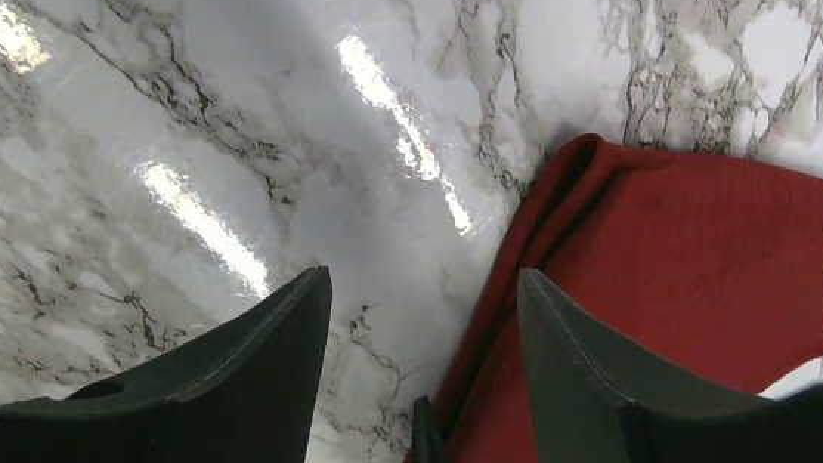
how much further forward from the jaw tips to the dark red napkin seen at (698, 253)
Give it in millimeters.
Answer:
108
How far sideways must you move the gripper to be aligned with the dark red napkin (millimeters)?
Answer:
148 right
